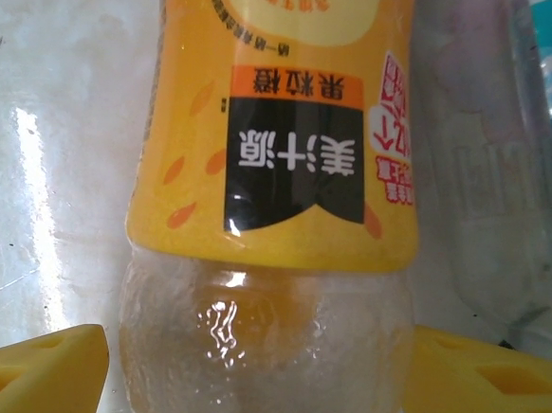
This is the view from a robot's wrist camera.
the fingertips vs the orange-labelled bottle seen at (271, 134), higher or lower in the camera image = lower
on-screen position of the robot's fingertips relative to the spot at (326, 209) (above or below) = below
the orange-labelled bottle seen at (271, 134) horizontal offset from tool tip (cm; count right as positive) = 0.4
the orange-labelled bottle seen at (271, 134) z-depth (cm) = 6.8
